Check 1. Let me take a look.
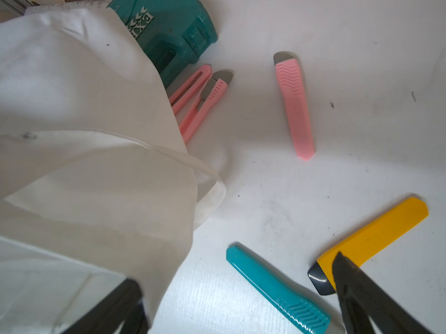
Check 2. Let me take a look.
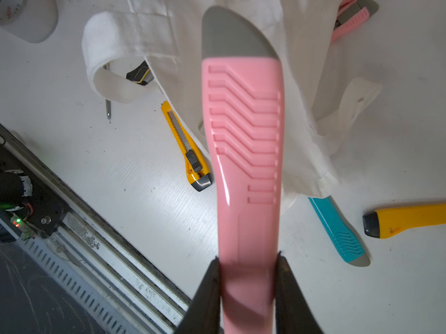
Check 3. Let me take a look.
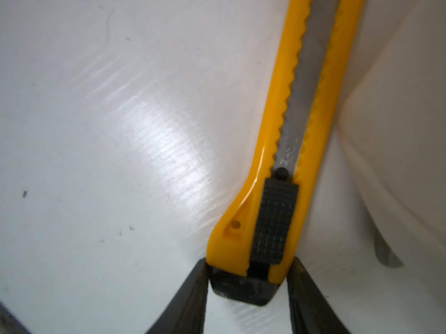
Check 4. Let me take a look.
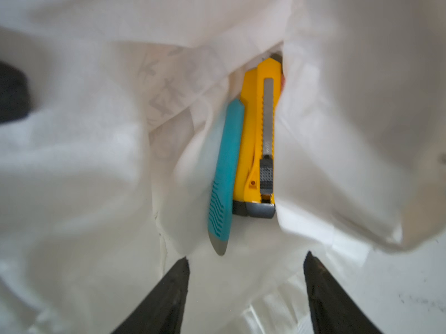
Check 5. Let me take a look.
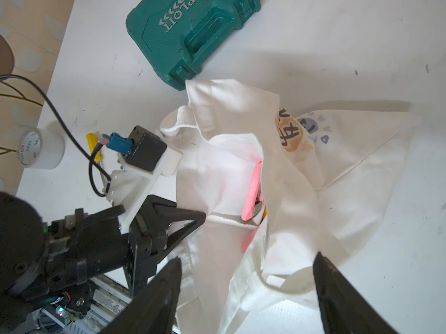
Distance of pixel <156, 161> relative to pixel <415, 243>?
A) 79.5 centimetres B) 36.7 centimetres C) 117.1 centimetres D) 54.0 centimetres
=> B) 36.7 centimetres
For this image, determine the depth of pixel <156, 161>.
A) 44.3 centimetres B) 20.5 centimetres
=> B) 20.5 centimetres
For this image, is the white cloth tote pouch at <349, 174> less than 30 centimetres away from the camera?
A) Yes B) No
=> A) Yes
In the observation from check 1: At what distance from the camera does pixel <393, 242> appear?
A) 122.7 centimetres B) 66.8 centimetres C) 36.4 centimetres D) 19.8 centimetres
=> D) 19.8 centimetres
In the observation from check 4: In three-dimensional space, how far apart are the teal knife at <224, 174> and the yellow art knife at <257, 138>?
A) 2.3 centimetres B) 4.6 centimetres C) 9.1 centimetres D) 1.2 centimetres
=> B) 4.6 centimetres
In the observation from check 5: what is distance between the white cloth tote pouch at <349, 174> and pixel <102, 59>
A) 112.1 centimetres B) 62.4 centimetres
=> B) 62.4 centimetres
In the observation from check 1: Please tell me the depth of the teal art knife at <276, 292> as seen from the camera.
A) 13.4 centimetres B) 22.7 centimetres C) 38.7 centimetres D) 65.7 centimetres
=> B) 22.7 centimetres
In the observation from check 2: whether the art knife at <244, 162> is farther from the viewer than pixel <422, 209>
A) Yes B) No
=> B) No
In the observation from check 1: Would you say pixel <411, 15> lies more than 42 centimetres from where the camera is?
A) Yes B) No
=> B) No
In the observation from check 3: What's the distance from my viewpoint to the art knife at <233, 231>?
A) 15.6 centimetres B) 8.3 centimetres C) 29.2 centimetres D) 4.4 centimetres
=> B) 8.3 centimetres
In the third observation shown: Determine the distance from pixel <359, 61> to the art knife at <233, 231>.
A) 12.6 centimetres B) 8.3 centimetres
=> B) 8.3 centimetres
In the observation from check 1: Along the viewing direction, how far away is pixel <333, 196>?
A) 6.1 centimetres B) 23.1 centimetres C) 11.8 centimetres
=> B) 23.1 centimetres
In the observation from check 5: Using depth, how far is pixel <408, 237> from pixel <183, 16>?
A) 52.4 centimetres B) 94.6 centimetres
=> A) 52.4 centimetres
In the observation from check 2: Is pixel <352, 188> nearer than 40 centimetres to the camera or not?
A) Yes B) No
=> A) Yes
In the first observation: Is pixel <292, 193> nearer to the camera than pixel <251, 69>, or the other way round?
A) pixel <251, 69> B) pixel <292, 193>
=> B) pixel <292, 193>
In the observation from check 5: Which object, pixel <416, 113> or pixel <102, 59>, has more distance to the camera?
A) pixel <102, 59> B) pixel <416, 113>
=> A) pixel <102, 59>
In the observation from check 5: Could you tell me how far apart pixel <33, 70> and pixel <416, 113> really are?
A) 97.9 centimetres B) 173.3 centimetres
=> A) 97.9 centimetres
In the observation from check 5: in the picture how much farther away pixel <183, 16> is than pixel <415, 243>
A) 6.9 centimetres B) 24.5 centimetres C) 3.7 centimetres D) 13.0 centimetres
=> D) 13.0 centimetres
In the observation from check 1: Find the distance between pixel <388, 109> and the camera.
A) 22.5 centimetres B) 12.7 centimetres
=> A) 22.5 centimetres
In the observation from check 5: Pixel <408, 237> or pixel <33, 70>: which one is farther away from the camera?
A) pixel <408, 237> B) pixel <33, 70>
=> B) pixel <33, 70>
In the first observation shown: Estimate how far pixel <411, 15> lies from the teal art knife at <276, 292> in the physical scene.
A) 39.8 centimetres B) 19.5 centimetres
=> A) 39.8 centimetres
